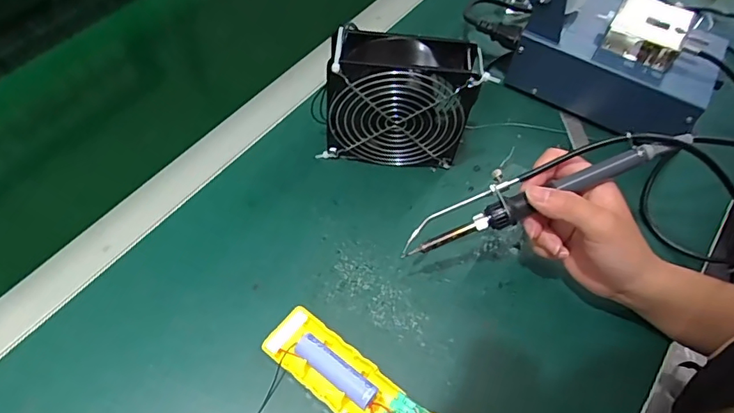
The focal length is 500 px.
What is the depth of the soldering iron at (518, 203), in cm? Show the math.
Opposite edges: (425, 252), (684, 134)
Real span parallel to the image plane ≈ 20.8 cm
Apparent span = √((684 - 425)² + (252 - 134)²) = 285 px
Depth = focal length × real span / apparent span = 500 × 20.8 / 285 = 36.5 cm
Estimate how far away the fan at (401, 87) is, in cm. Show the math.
Opposite edges: (325, 84), (475, 103)
Real span parallel to the image plane ≈ 13.4 cm
Apparent span = √((475 - 325)² + (103 - 84)²) = 151 px
Depth = focal length × real span / apparent span = 500 × 13.4 / 151 = 44.4 cm
